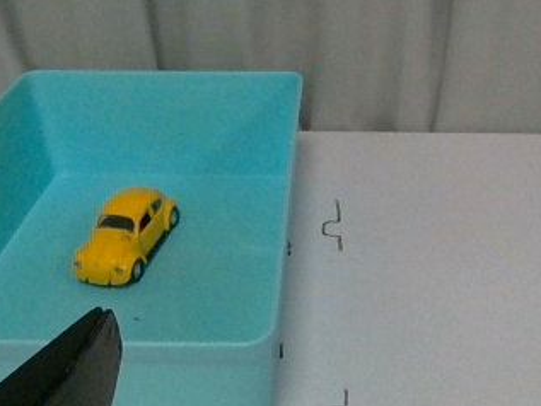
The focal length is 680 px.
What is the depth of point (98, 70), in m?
0.567
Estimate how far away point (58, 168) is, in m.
0.612
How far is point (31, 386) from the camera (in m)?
0.080
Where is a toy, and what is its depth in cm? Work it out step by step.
Pixel: (139, 219)
Edge pixels: (93, 283), (156, 191)
Span in the image = √((156 - 93)² + (283 - 191)²) = 112 px
Actual span ≈ 8.3 cm
Depth = focal length × actual span / span in the image = 680 × 8.3 / 112 = 50.4 cm
